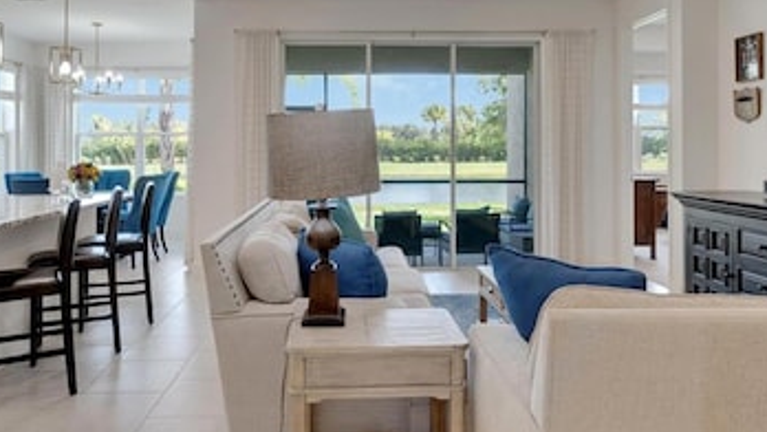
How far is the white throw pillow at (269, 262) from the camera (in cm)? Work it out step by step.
Endpoints: (273, 221), (273, 303)
Physical span ~ 33.9 cm
Span in pixels = 303 - 221 = 82 px
Focal length ~ 670 px
Distance from the camera = focal length * physical span / span in pixels = 670 * 33.9 / 82 = 277.0 cm
